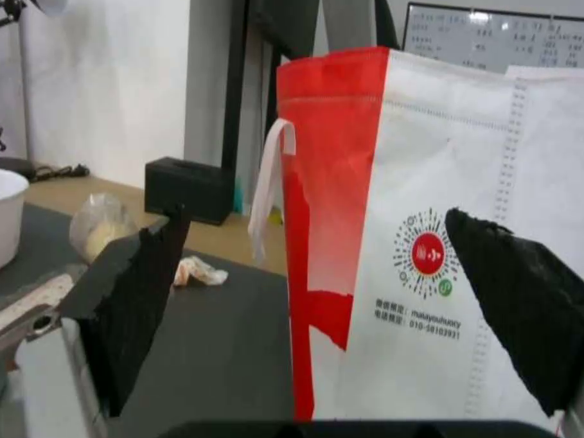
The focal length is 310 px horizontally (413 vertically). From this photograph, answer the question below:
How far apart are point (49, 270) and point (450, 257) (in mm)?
595

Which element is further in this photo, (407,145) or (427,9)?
(427,9)

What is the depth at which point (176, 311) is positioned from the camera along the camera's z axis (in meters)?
0.486

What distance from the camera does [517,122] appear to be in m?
0.182

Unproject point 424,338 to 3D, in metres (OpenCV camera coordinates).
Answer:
(0.091, 0.062, 0.215)

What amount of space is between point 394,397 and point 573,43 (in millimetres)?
3270

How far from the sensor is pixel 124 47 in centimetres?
90.5

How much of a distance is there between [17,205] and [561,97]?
2.239 ft

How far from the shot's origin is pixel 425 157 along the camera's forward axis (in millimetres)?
197

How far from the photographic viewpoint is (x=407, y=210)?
0.672 ft

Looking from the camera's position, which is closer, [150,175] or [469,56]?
[150,175]

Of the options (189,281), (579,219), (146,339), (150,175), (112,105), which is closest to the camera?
(146,339)

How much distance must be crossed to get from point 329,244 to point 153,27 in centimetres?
87.6

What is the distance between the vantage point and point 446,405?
0.218 meters

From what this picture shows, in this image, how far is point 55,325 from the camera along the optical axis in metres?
0.066

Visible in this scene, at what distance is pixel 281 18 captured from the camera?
1.096 metres

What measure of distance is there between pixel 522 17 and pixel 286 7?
2.378m

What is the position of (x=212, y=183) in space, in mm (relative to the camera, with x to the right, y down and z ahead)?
(-198, -67, 778)

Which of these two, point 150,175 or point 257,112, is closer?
point 150,175

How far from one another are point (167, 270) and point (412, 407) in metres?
0.196

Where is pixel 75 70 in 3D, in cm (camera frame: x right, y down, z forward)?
(-66.4, -34.3, 95.3)

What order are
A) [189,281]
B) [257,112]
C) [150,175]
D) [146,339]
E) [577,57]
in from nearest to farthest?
[146,339]
[189,281]
[150,175]
[257,112]
[577,57]

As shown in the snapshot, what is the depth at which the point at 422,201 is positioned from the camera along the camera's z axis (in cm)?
20.2
